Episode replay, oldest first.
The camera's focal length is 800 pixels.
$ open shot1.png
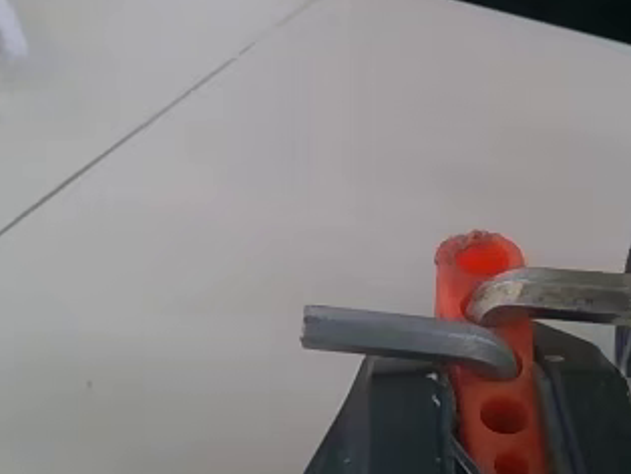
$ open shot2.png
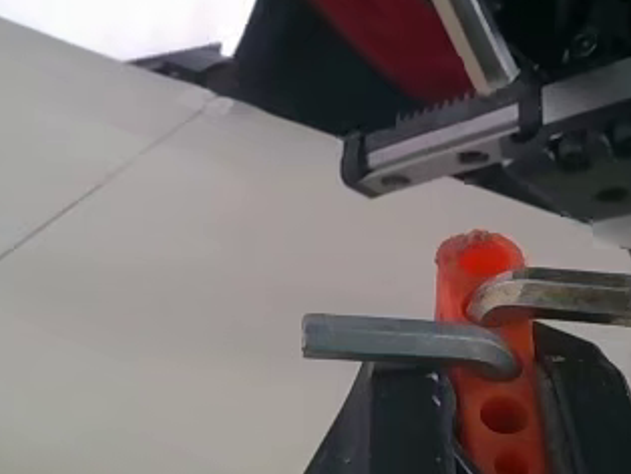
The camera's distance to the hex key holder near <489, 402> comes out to 3.0 inches.
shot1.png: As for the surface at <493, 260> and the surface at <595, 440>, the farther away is the surface at <493, 260>.
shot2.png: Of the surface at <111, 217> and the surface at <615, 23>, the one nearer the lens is the surface at <615, 23>.
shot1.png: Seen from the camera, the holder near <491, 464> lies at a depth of 2.7 inches.
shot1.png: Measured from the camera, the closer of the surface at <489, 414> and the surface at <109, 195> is the surface at <489, 414>.
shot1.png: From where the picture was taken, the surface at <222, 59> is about 20.2 inches away.
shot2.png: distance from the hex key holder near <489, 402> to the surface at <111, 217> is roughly 15.6 inches
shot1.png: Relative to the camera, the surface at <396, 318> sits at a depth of 3.1 inches.
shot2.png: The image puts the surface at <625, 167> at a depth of 4.6 inches.
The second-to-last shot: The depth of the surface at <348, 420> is 2.9 inches.
